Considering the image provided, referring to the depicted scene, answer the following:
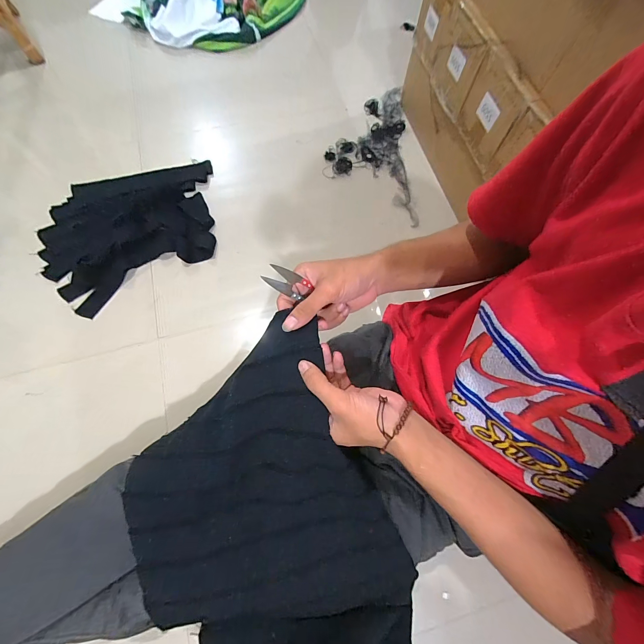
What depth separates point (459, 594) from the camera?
0.491 m

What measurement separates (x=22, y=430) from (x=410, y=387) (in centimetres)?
70.3

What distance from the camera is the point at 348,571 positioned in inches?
16.04

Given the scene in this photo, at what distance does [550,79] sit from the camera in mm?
451

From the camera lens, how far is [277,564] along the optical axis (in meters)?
0.398

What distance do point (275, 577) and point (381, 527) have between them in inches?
6.06

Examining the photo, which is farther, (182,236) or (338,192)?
(338,192)

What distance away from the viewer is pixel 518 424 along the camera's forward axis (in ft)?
1.025

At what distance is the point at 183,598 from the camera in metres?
0.391

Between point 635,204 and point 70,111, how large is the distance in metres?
1.598

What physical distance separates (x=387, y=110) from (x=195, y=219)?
2.054ft

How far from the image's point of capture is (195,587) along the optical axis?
39.2 cm

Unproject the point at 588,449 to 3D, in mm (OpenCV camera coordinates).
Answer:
(229, 110, 260)

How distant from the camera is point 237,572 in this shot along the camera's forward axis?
0.397 metres

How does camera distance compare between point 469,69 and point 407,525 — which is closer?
point 407,525

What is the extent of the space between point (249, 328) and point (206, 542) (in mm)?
375

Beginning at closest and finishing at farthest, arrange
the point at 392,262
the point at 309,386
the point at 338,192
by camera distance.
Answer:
the point at 309,386, the point at 392,262, the point at 338,192

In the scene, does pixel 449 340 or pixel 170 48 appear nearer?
pixel 449 340

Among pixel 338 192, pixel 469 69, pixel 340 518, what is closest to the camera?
pixel 340 518

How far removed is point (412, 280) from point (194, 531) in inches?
17.11

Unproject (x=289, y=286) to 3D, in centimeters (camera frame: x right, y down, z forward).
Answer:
(-3.8, -4.1, 35.2)

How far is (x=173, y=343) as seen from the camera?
24.88 inches

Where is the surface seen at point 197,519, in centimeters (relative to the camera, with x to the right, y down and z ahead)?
(-16.6, 26.2, 40.0)
